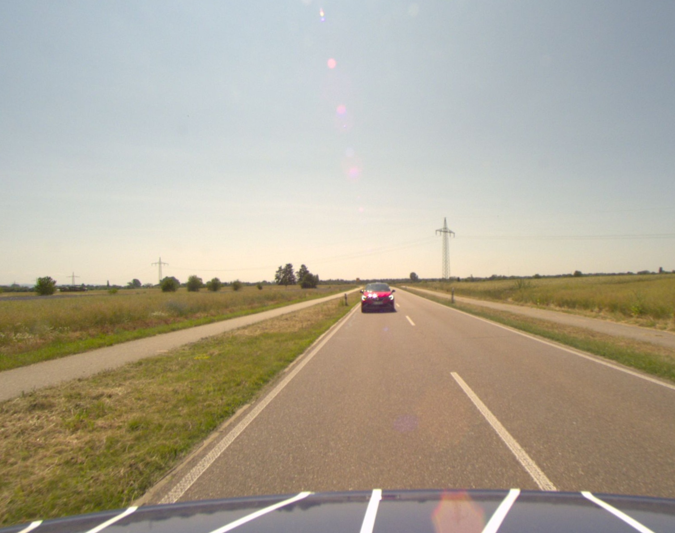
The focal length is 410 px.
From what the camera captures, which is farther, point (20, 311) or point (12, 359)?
point (20, 311)

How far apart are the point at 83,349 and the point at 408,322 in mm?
11186

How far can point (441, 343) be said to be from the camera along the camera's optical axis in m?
10.8

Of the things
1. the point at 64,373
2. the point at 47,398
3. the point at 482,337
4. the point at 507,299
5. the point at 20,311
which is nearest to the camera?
the point at 47,398

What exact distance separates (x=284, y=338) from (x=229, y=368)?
4.50 metres

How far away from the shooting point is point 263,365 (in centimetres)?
859

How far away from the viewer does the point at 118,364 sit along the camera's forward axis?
10.9m

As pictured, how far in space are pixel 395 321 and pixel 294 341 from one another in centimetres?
628

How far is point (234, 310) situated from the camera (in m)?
27.7

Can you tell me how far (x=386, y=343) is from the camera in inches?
440

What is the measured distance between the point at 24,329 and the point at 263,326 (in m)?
7.66

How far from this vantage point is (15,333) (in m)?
13.4

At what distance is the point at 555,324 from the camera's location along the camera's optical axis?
1596 centimetres

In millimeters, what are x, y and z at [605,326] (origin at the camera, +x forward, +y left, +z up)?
(15444, -10975, -2440)

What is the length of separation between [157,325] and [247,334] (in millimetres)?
6392

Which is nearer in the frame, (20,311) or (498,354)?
(498,354)

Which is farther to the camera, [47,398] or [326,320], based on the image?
[326,320]

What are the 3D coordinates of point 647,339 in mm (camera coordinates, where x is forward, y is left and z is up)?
(11799, -9808, -2307)

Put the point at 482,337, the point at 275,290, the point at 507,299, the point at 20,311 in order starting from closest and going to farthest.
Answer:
1. the point at 482,337
2. the point at 20,311
3. the point at 507,299
4. the point at 275,290

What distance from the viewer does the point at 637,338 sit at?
12.2 meters

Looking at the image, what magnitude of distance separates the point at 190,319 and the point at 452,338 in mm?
15307

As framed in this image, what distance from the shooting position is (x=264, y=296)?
38350 mm

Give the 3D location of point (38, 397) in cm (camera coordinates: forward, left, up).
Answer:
(788, 535, -239)
